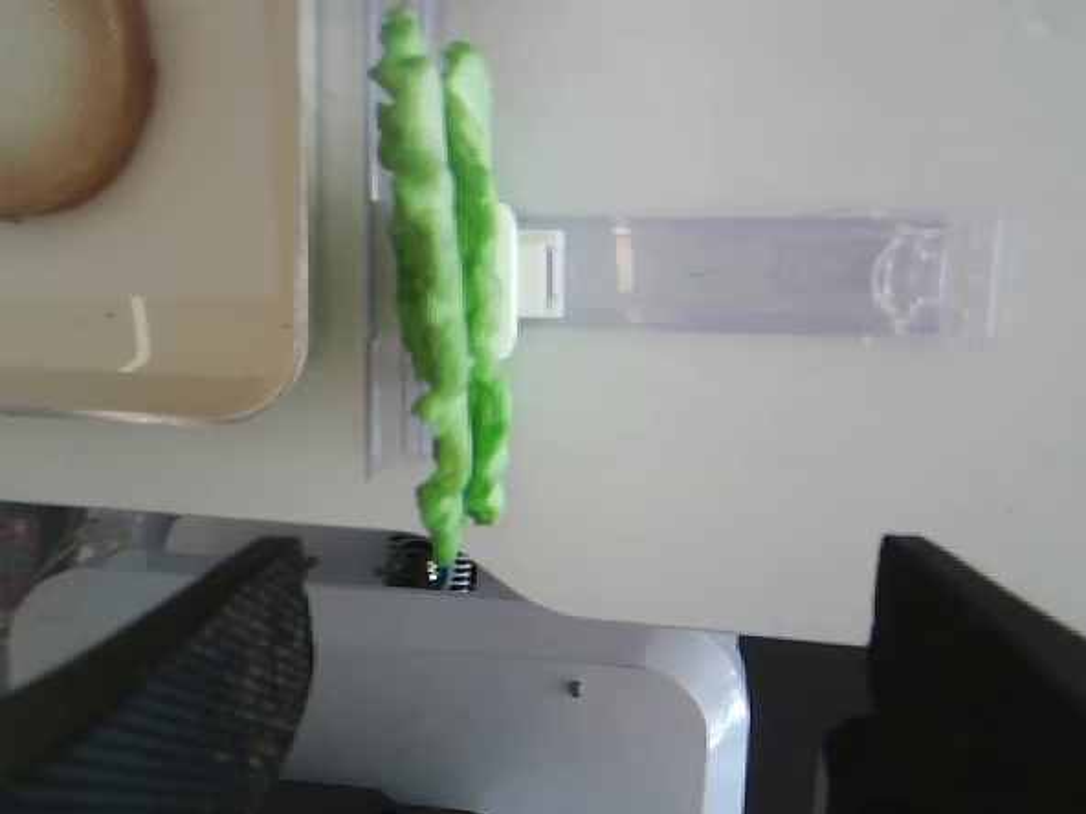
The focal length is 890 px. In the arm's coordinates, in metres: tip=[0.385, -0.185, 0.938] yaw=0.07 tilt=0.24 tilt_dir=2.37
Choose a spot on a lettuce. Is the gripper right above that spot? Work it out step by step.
Lettuce: at (444, 292)
Where the gripper would land: (670, 392)
Gap right in the picture: about -0.031 m
Gap up in the picture: about 0.039 m
Picture right, in the arm's axes = (cos(yaw), sin(yaw)) = (cos(0.07), sin(0.07)) = (0.998, 0.070)
Picture up, in the arm's axes = (-sin(yaw), cos(yaw)) = (-0.070, 0.998)
Move = gap right * picture right + gap up * picture up = -0.031 * (0.998, 0.070) + 0.039 * (-0.070, 0.998) = (-0.034, 0.037) m
Goal = tip + move = (0.385, -0.185) + (-0.034, 0.037) = (0.351, -0.148) m
Length of the move = sqrt((-0.034)^2 + 0.037^2) = 0.050 m
Lined up (within 0.02 m)? 0.050 >= 0.02, so no
